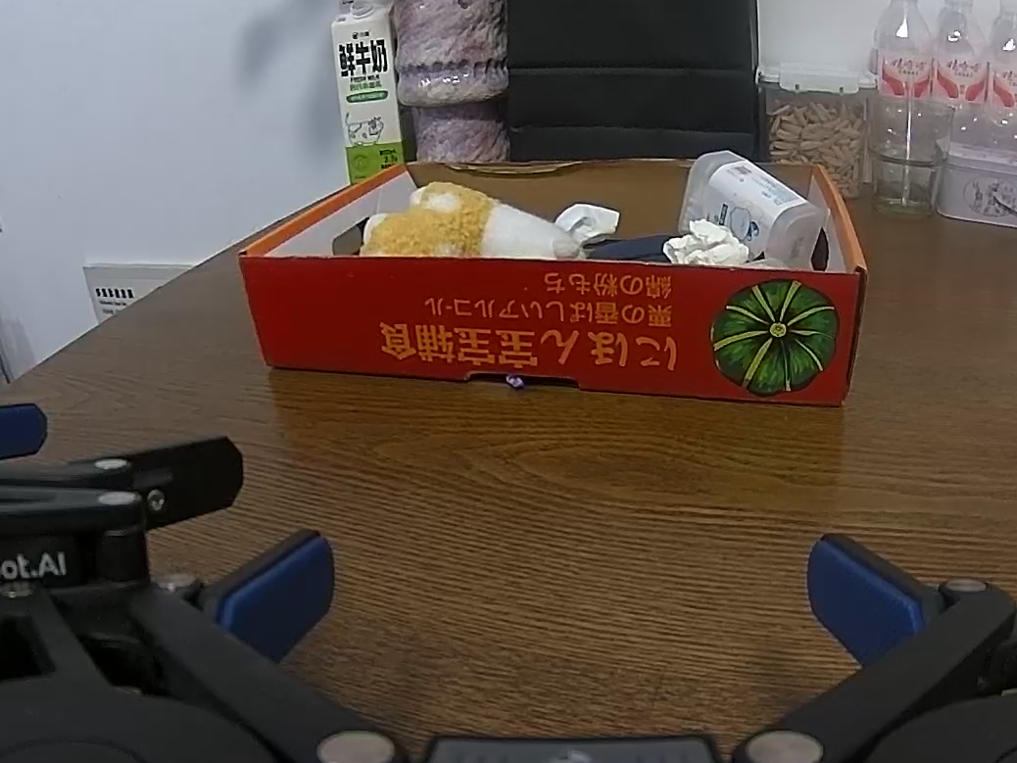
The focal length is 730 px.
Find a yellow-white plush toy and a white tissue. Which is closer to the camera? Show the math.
Yellow-white plush toy: at (450, 217), depth ≈ 42.2 cm
White tissue: at (705, 244), depth ≈ 35.9 cm
Comparison: 35.9 < 42.2
Closer: white tissue
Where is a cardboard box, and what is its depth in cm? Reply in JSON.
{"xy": [591, 323], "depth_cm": 34.6}
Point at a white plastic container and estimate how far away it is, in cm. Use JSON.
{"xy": [732, 190], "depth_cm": 43.2}
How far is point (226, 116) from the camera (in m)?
0.976
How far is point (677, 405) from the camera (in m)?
0.354
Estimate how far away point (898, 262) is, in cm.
51.8
